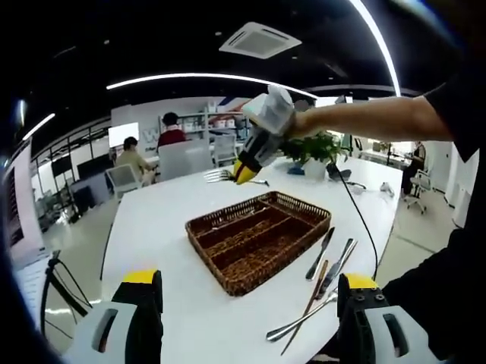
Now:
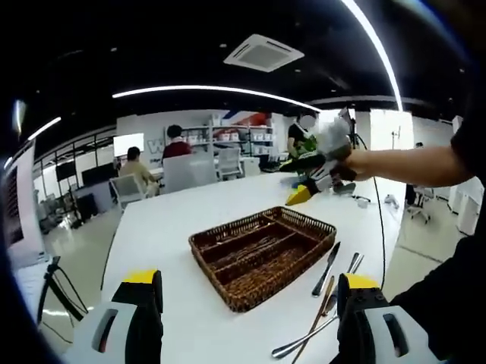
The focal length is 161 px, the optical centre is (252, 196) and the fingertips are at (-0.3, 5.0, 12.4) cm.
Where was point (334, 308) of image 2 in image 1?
[328, 292]
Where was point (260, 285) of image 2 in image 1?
[256, 269]
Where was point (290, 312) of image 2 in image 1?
[285, 296]
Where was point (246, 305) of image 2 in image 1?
[243, 288]
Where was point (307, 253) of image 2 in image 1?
[302, 237]
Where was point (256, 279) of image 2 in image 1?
[252, 263]
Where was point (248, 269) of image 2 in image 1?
[244, 253]
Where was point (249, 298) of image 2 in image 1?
[245, 282]
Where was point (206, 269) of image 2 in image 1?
[203, 254]
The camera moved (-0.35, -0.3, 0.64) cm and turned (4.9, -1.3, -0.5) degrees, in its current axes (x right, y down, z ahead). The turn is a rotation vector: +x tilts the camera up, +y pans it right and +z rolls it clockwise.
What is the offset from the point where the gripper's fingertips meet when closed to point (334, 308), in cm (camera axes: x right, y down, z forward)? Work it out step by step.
Match in image 1: (328, 292)
Lens distortion: too large to triangulate
Depth by eye ~ 21.8 cm
Right of the camera ~ 15.6 cm
Down from the camera ~ 21.2 cm
Offset = (right, down, depth) - fingertips = (15.6, 21.2, 21.8) - (-0.3, 5.0, 12.4) = (15.9, 16.2, 9.4) cm
Between the fingers? no
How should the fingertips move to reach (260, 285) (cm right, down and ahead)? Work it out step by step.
Match in image 1: (256, 269)
Lens distortion: too large to triangulate
Depth by eye ~ 25.1 cm
Right of the camera ~ 1.5 cm
Down from the camera ~ 15.6 cm
Offset = (right, down, depth) - fingertips = (1.5, 15.6, 25.1) - (-0.3, 5.0, 12.4) = (1.8, 10.6, 12.7) cm
Between the fingers? no
